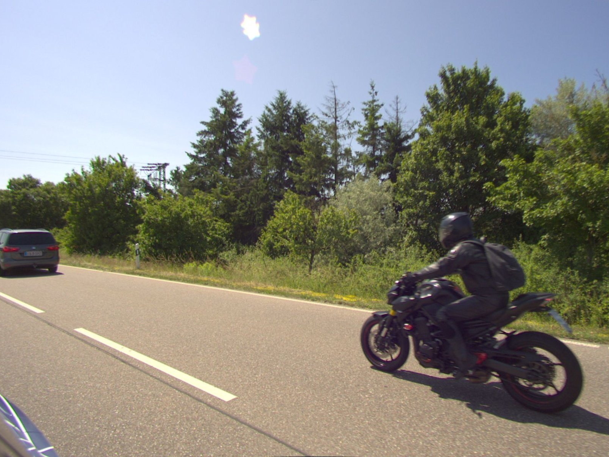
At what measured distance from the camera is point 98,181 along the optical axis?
90.0ft

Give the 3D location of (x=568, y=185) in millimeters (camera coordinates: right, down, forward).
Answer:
(5911, -932, 8304)

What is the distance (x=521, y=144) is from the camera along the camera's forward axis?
47.6 ft

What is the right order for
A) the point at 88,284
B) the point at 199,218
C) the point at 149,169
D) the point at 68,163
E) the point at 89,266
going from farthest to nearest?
the point at 149,169 → the point at 68,163 → the point at 199,218 → the point at 89,266 → the point at 88,284

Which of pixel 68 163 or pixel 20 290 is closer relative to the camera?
pixel 20 290

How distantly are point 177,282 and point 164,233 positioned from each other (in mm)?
9810

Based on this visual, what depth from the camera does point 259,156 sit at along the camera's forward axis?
91.7 ft

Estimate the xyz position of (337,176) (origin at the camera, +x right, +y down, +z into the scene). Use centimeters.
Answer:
(234, -347, 2627)

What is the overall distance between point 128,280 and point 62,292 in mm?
2734

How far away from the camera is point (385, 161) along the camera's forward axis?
22659mm

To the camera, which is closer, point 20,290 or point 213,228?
point 20,290

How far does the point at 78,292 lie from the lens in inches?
403

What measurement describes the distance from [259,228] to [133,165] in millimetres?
11078

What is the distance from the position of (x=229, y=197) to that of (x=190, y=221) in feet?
26.0

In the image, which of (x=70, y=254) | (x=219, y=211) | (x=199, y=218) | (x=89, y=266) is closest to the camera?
(x=70, y=254)

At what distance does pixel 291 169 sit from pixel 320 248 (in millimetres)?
13256

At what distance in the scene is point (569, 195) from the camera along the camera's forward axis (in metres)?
8.37

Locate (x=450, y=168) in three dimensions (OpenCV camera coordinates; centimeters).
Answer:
(540, -216, 1391)

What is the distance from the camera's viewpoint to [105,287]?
10.9 m

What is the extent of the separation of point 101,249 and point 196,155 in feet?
40.4

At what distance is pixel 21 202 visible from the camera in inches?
1522

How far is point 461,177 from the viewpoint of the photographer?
13.5 metres
